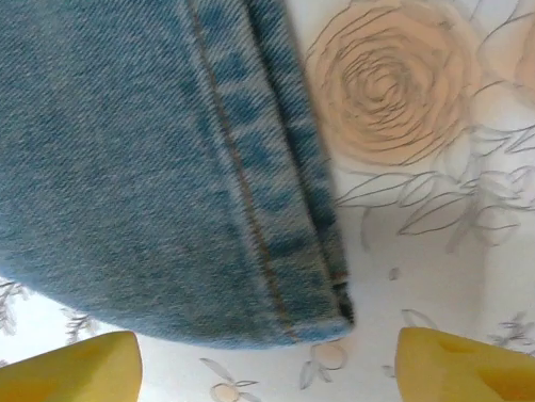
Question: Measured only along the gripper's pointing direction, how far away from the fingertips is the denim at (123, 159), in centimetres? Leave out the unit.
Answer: 3.7

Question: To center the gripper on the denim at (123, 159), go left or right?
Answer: left

